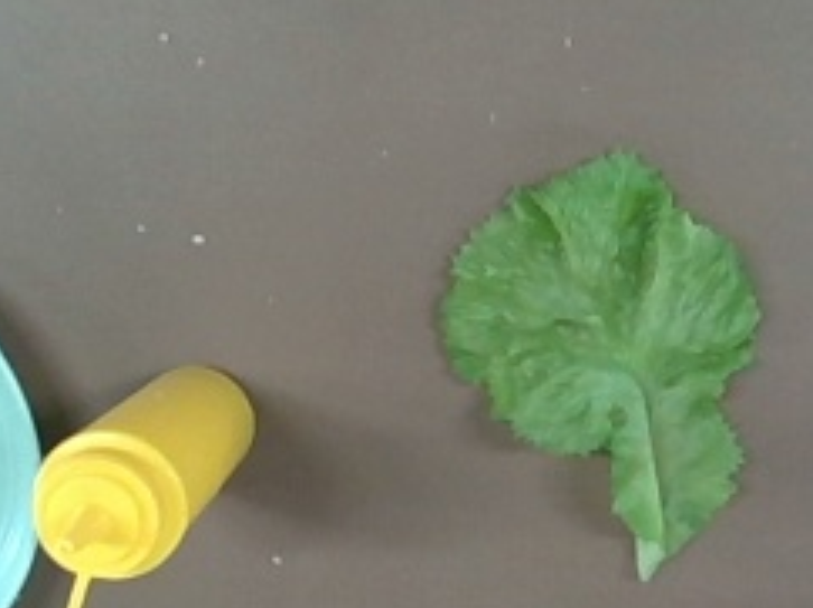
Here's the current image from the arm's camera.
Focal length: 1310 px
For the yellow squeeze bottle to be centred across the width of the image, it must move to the right.
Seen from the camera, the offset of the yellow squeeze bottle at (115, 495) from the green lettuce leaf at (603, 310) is 6.0 in to the left, 2.8 in down and 5.2 in back.
